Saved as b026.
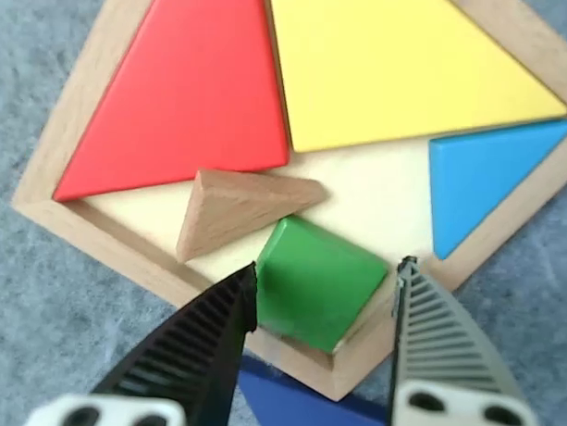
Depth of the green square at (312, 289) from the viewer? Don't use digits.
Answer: Thirteen centimetres.
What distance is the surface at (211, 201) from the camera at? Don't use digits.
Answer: Ten centimetres.
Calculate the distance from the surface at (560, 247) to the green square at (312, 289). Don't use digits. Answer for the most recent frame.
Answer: Seven centimetres.
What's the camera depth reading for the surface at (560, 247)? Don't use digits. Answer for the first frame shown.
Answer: Thirteen centimetres.
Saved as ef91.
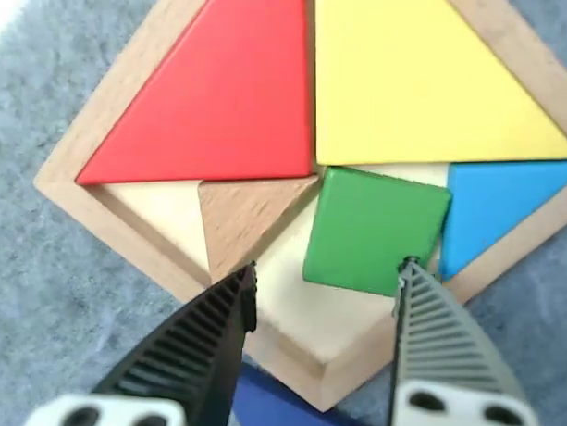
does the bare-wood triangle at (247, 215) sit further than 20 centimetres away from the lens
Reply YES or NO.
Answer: NO.
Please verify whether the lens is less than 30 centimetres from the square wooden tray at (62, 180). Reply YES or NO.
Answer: YES.
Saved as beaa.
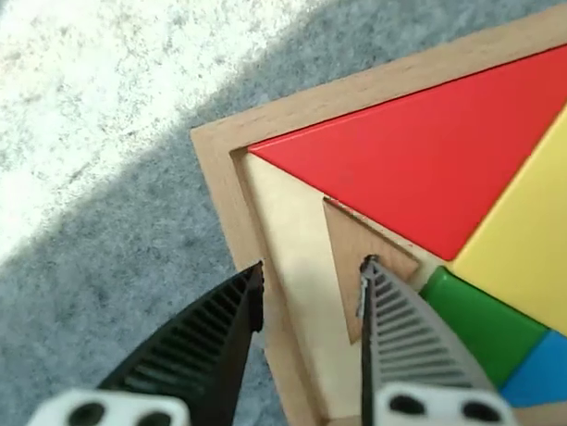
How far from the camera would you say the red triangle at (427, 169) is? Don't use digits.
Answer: Eleven centimetres.
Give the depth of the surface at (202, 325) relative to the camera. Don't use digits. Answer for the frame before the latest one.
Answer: Ten centimetres.
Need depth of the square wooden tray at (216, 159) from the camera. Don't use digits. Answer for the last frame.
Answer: Twelve centimetres.
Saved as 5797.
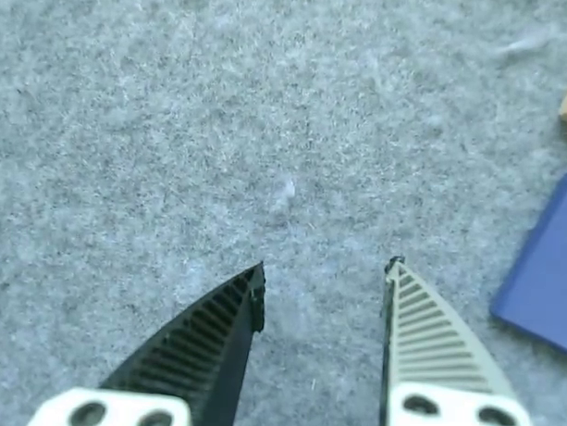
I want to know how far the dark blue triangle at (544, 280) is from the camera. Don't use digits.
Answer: Twelve centimetres.
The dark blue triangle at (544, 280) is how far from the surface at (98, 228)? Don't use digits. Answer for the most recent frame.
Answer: Fifteen centimetres.
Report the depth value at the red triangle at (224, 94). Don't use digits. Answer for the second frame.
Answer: Twelve centimetres.
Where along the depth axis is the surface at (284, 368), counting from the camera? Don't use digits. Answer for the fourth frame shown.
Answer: Fourteen centimetres.
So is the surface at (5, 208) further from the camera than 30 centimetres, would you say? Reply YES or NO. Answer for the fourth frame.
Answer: NO.
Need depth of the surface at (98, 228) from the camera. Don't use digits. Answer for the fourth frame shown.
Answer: Fifteen centimetres.
